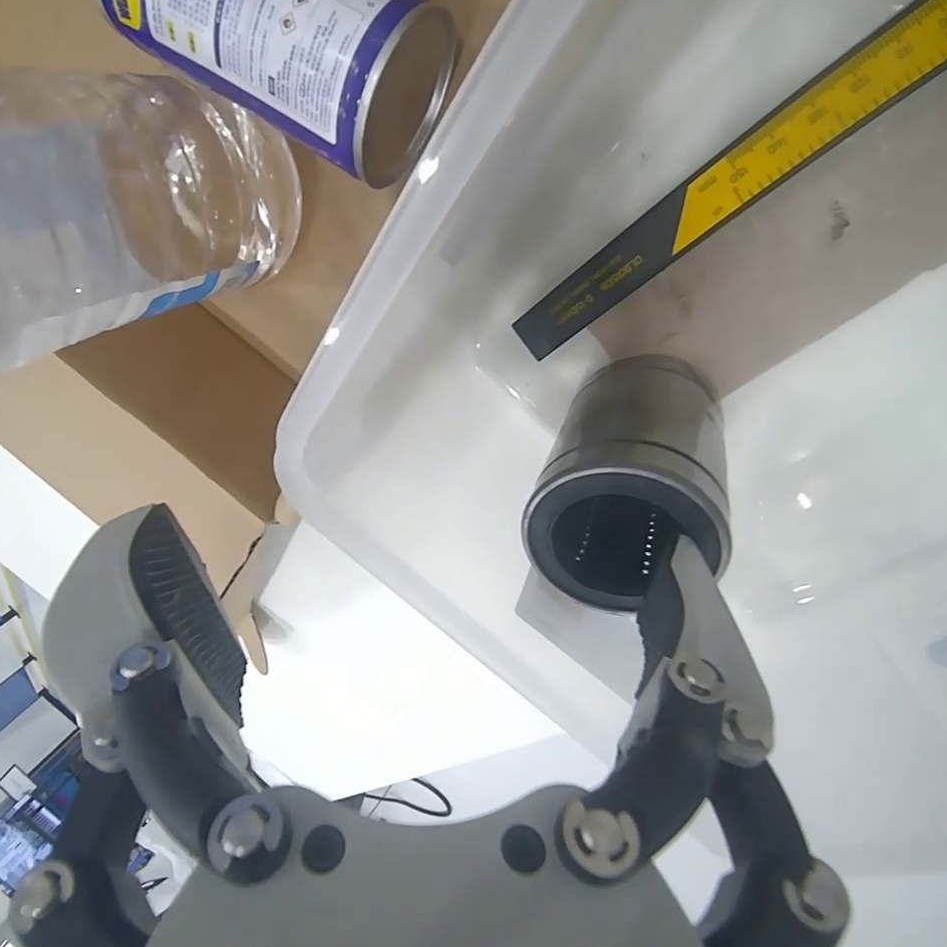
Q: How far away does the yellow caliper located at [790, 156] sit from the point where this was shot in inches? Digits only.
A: 4.3
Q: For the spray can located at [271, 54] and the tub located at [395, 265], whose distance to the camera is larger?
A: spray can
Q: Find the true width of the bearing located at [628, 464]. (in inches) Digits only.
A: 1.9
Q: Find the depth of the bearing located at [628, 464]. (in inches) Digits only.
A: 4.5
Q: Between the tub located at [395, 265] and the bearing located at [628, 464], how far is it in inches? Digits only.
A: 2.8
